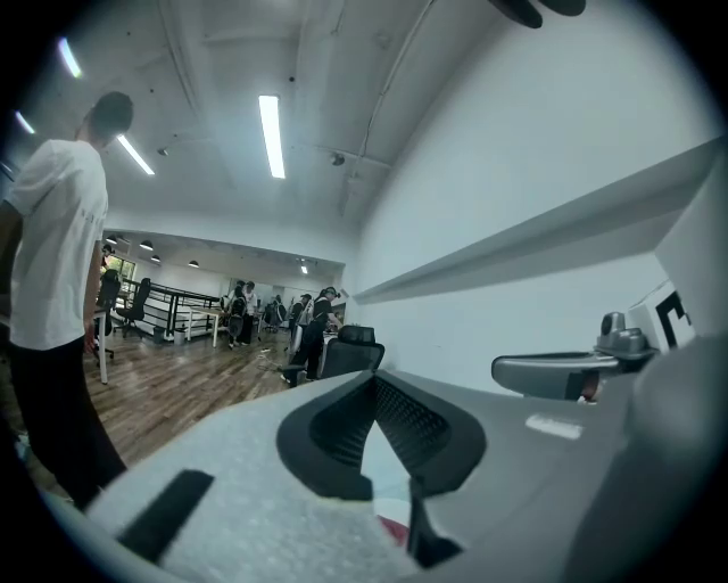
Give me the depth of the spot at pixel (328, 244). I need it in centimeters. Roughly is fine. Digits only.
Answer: 320
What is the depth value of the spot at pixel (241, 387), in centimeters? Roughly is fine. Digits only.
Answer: 169
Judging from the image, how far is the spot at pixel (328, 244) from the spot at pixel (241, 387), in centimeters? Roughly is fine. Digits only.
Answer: 271
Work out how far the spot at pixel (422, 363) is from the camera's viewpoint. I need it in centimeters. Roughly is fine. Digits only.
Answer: 113
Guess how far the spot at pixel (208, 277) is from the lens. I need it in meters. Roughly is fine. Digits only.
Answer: 3.81
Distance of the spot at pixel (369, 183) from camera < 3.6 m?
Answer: Yes.
